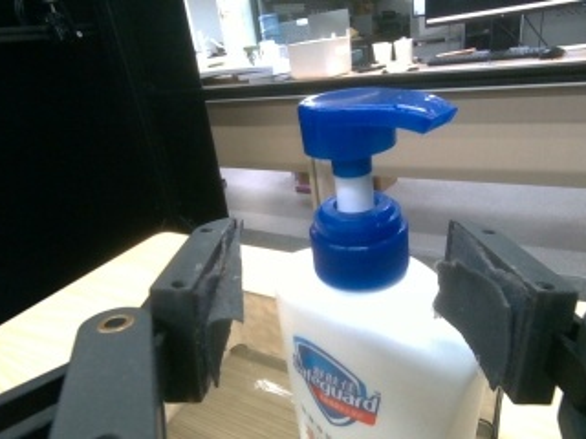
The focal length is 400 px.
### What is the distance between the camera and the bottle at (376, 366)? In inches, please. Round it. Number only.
5

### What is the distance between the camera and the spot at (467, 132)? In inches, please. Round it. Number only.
55

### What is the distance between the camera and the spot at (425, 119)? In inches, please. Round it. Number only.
4

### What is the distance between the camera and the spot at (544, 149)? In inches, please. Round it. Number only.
51

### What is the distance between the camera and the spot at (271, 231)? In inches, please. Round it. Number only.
81

